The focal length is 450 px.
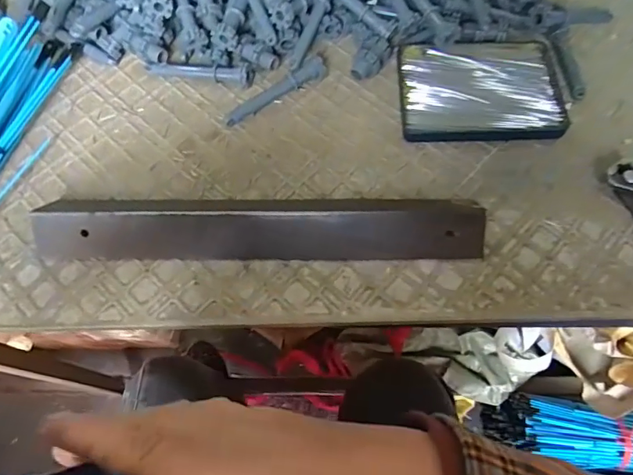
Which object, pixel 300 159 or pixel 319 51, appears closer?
pixel 300 159

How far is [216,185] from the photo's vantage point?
35.2 centimetres

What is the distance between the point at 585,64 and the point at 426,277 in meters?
0.24

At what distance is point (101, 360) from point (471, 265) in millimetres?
984

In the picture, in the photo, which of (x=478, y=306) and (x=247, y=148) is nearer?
(x=478, y=306)

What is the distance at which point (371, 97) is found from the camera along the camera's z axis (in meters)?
0.39

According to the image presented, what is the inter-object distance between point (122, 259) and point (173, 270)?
0.04 metres

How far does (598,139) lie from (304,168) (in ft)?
0.76

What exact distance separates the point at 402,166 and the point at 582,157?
137mm

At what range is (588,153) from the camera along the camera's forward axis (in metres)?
0.35

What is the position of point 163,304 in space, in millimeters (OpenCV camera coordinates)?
(-106, 47, 313)

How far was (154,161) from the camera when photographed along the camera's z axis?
36.3cm

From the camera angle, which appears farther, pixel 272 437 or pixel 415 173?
pixel 415 173

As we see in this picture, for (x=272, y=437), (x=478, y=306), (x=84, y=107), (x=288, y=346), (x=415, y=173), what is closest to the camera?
(x=272, y=437)

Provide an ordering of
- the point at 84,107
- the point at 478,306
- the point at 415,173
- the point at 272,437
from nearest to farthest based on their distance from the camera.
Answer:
the point at 272,437 < the point at 478,306 < the point at 415,173 < the point at 84,107

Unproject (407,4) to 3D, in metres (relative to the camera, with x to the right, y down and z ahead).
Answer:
(0.076, -0.194, 0.375)

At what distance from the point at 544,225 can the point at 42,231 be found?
0.36m

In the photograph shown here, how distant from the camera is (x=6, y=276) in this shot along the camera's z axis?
0.33 metres

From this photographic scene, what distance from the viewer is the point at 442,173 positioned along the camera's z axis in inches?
13.80

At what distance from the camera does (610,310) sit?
298 millimetres

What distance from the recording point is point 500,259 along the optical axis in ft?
1.04

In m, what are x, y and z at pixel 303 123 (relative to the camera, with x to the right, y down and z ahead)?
(-0.011, -0.095, 0.375)

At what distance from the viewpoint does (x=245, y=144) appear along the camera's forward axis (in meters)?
0.37
